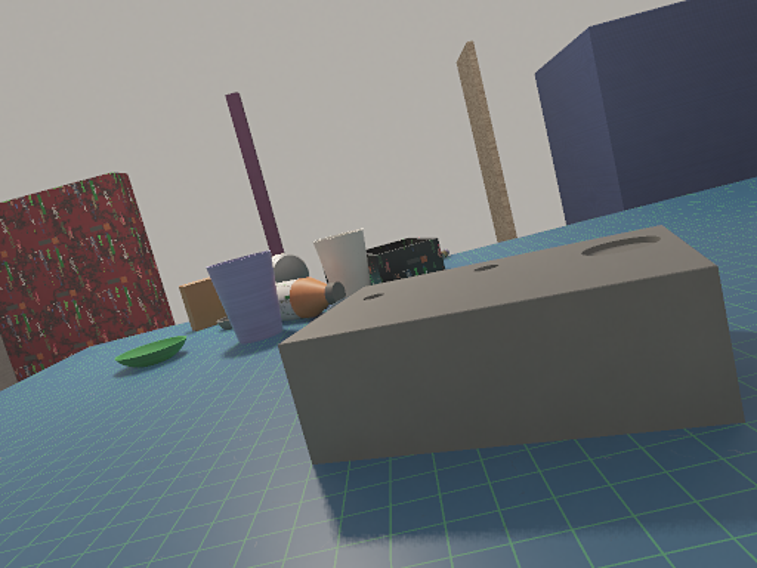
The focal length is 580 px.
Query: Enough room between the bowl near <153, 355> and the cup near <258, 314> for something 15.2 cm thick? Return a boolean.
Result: False
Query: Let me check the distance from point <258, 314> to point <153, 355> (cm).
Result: 14.7 cm
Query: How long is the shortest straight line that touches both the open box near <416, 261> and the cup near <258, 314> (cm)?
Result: 15.5 cm
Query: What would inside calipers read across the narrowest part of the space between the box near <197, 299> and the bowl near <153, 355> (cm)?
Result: 13.2 cm
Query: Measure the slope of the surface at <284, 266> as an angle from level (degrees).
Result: 89°
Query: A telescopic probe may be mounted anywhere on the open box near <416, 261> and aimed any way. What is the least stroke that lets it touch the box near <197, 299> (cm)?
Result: 23.5 cm
